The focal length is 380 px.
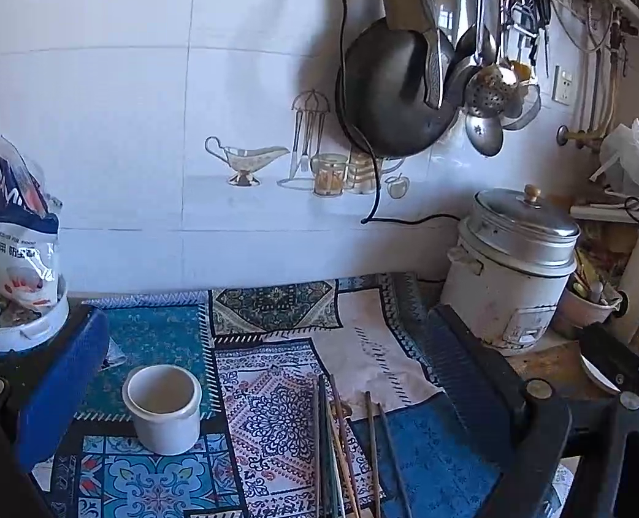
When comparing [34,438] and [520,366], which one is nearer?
[34,438]

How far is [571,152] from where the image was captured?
0.827 metres

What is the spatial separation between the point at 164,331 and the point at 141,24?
50.8 cm

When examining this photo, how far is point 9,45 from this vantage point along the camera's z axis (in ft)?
1.151

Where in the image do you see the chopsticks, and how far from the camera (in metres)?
(342, 457), 0.449 metres

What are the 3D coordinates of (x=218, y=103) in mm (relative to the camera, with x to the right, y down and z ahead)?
(-149, -232, 516)

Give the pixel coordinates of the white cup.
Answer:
(162,408)

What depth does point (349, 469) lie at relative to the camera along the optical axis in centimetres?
43.5

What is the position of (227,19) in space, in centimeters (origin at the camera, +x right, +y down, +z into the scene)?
(-12.6, -34.7, 45.6)

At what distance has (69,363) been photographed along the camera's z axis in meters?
0.083

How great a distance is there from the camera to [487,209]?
2.039 feet

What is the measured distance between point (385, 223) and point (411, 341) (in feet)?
0.767

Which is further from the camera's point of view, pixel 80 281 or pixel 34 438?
pixel 80 281

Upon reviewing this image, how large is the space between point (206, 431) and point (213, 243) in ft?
1.030

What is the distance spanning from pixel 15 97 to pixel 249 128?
15.23 inches

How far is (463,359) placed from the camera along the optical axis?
0.321ft

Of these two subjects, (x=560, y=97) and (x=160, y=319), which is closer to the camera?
(x=160, y=319)

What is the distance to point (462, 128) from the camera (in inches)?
26.61

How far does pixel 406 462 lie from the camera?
46.0cm

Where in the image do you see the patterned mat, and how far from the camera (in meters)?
(155,487), 0.362 meters
